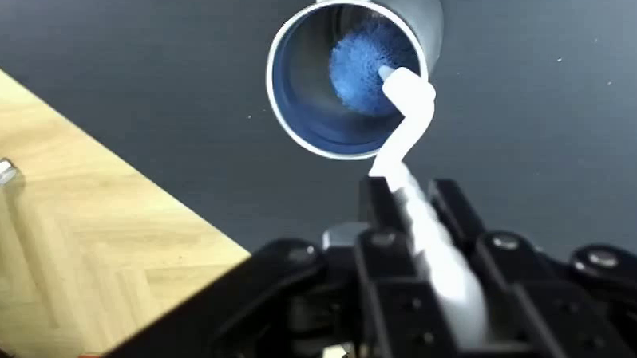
**Question:** Can you tell me whether the spot at [90, 128] or the spot at [454, 37] is closer to the camera?
**Answer:** the spot at [454, 37]

**Question:** the camera and the spot at [226, 34] less than 98 centimetres apart? Write 1 for yes and 0 for no.
**Answer:** 1

**Question:** how far the spot at [90, 128] from the spot at [460, 27]
Round it.
**Answer:** approximately 39 centimetres

**Question:** What's the depth to the spot at [496, 51]? Round it.
**Answer:** approximately 50 centimetres

**Question:** Less than 30 centimetres from the camera: is that where the spot at [460, 27] is? Write 1 for yes and 0 for no.
**Answer:** 0

**Question:** the depth at the spot at [53, 324]? Round it.
**Answer:** approximately 176 centimetres

